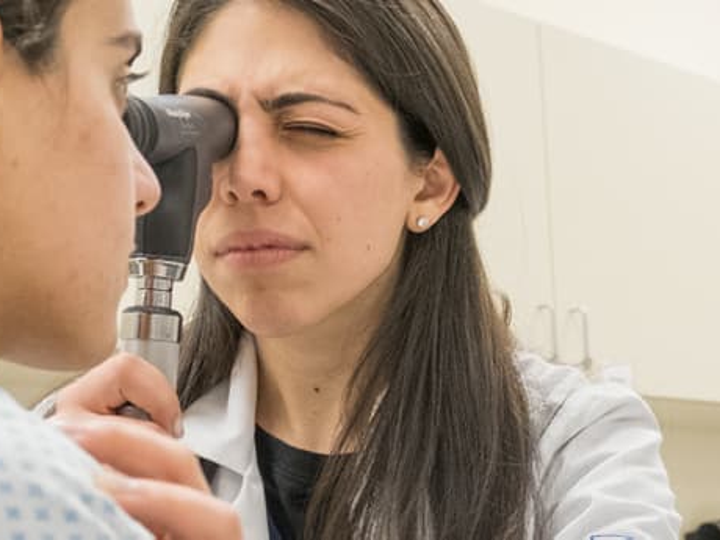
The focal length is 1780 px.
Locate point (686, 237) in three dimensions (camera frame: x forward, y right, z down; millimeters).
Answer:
(3585, 662, -67)

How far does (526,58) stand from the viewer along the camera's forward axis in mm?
3242

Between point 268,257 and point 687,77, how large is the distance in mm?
2394

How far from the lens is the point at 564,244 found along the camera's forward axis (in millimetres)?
3252

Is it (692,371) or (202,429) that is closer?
(202,429)

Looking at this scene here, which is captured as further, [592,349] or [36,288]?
[592,349]

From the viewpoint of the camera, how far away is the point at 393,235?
1.51m

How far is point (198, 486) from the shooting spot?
0.90 metres

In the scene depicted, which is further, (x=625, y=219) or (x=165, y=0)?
(x=625, y=219)

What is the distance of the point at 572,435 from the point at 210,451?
12.1 inches

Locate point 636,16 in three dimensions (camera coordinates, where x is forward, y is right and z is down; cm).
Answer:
(410, 64, -59)

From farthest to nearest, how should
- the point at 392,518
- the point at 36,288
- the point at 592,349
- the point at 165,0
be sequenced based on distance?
the point at 592,349 → the point at 165,0 → the point at 392,518 → the point at 36,288

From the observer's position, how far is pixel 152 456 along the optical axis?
90 cm

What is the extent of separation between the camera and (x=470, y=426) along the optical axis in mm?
1482

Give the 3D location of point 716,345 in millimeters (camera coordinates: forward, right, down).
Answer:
(3621, 731, 155)

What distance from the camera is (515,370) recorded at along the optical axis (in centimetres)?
158

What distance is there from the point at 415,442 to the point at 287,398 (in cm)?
18

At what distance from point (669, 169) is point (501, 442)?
2.18 meters

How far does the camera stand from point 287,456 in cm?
158

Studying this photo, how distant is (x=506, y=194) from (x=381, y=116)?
1.65 meters

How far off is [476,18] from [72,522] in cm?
253

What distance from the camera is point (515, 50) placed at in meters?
3.22

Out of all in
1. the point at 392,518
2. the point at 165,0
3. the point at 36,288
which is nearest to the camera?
the point at 36,288
